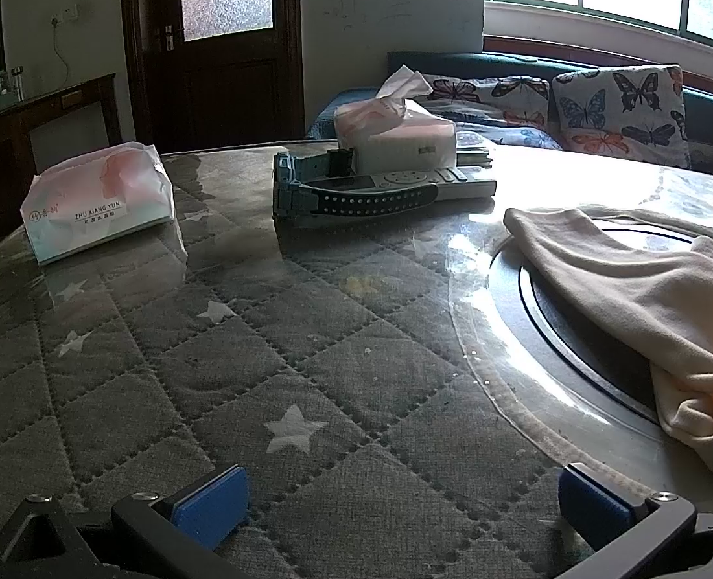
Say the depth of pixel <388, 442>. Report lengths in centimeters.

Roughly 17.0 centimeters.

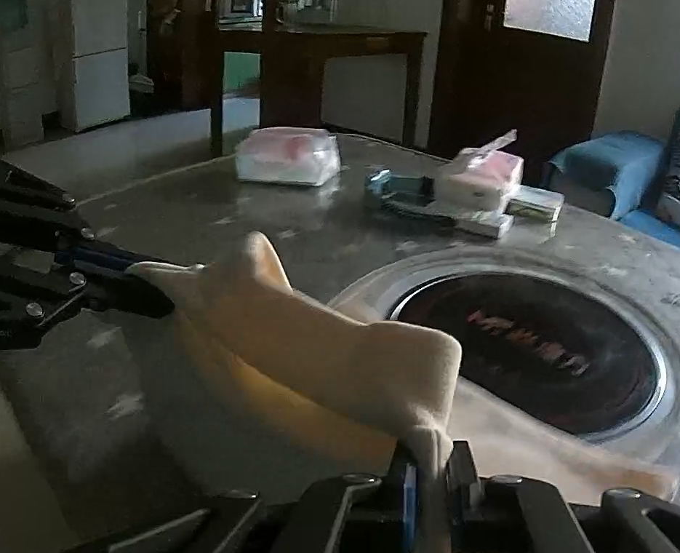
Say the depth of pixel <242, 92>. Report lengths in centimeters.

Roughly 401.0 centimeters.

